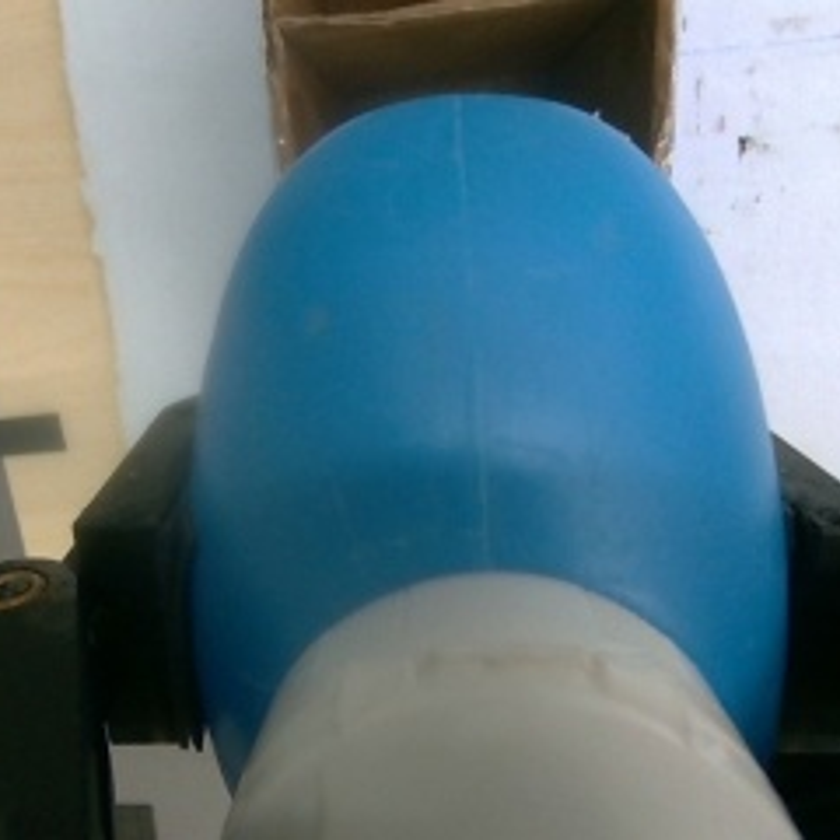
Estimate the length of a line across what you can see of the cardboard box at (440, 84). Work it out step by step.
Actual size: about 9.9 cm
Edge pixels: (271, 84), (670, 84)
Size in the image = 670 - 271 = 399 px
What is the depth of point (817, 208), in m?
0.34
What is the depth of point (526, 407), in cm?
6.9
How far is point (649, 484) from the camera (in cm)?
7.0
